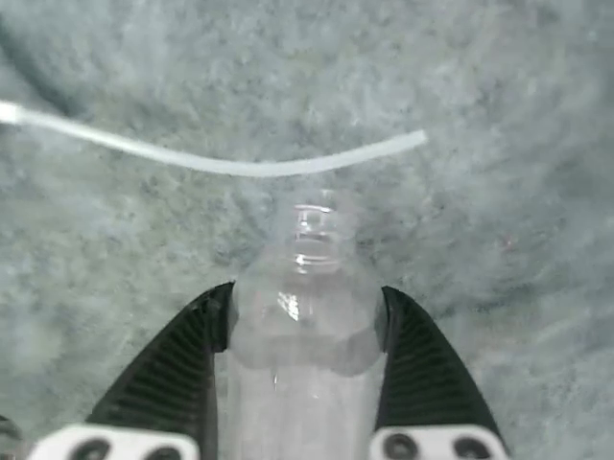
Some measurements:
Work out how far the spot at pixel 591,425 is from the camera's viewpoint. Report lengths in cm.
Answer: 17 centimeters
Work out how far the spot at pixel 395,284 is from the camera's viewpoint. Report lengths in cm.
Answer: 14 centimeters
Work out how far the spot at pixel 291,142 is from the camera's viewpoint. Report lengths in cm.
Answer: 12 centimeters
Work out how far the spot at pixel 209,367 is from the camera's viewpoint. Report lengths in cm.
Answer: 10 centimeters
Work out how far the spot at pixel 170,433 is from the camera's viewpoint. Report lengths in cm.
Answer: 8 centimeters
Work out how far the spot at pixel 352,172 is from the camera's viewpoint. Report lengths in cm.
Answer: 13 centimeters
